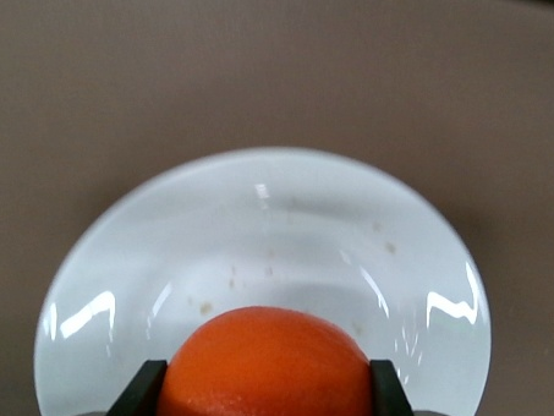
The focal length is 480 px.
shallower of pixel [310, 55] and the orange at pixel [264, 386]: orange at pixel [264, 386]
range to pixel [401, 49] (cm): 23
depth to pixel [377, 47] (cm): 23
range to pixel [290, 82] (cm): 23
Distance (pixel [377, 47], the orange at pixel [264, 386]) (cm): 17
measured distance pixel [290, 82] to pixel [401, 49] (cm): 6
